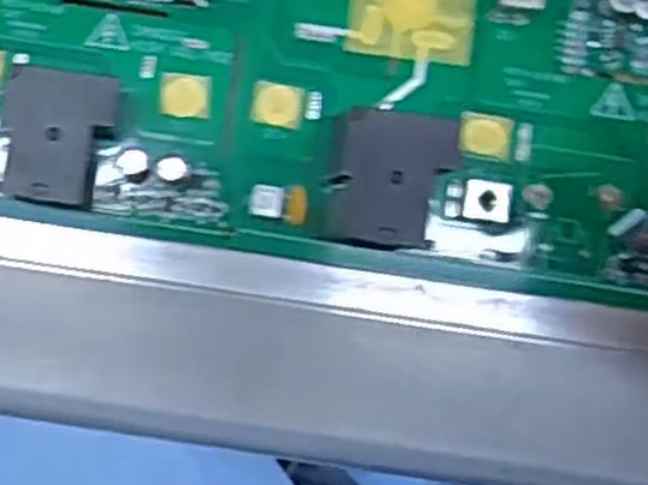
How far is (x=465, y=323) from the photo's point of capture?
229 millimetres

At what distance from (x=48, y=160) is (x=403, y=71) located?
0.09 metres

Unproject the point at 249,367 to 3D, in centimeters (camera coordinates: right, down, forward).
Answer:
(-1.9, 3.0, 22.0)

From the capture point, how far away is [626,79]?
0.807ft

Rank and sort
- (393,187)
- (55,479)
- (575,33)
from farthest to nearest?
1. (55,479)
2. (575,33)
3. (393,187)

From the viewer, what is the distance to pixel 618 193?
24.3 cm

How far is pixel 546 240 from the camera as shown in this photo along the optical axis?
0.24m

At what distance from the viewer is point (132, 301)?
0.693 ft

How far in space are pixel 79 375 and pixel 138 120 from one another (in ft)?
0.22

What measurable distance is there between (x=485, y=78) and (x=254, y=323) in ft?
0.29

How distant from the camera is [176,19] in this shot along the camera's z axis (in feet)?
0.74

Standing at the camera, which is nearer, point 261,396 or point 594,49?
point 261,396

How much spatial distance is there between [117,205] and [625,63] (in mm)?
136

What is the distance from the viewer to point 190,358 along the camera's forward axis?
0.708ft

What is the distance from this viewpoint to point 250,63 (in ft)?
0.75

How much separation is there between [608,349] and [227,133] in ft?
0.35

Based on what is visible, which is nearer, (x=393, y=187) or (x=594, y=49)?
(x=393, y=187)

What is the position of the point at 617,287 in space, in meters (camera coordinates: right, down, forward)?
(0.072, 0.011, 0.244)

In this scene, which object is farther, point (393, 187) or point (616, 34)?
point (616, 34)

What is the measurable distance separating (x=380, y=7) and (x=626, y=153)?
73 millimetres

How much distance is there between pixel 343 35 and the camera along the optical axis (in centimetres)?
23.3

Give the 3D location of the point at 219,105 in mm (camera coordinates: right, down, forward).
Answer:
(-28, -36, 228)

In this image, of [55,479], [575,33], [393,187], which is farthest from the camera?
[55,479]
